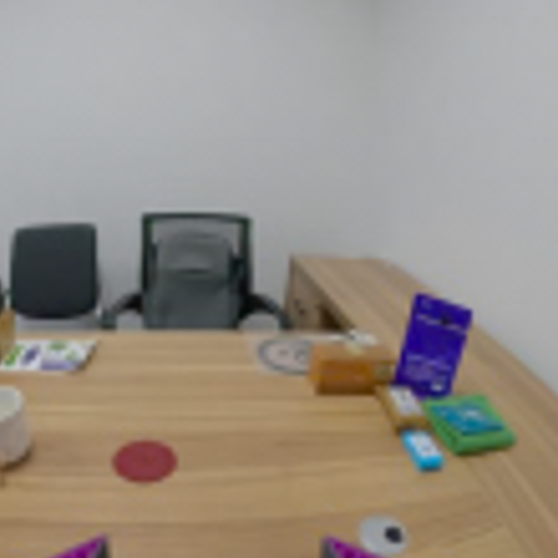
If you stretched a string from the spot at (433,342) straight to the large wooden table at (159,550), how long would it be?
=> About 0.61 metres.
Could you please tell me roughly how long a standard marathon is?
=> About 42.2 kilometres.
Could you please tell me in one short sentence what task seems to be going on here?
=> A gripper seems to be positioned over a desk, perhaps about to handle one of the items on it.
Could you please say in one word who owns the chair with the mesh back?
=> Unknown
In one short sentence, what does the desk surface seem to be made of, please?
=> It seems to be made of light wood or a wood-look laminate.
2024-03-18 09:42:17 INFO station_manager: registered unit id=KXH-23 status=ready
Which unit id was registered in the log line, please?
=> The unit id is KXH-23.
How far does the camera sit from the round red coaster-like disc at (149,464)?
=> Its depth is about 0.56 metres.
